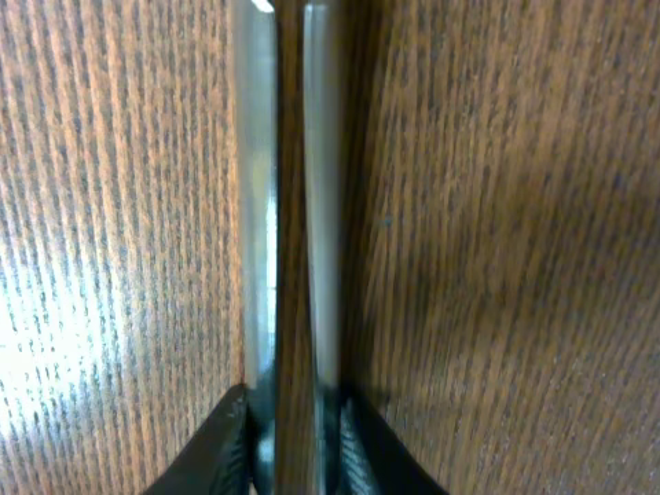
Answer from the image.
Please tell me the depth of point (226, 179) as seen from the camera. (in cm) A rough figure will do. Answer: 7 centimetres
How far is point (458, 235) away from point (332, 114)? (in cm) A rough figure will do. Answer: 3 centimetres
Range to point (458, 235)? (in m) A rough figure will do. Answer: 0.08 metres
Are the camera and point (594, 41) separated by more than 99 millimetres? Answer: No
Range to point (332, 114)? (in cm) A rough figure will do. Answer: 7 centimetres
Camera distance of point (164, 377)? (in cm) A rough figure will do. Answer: 9 centimetres
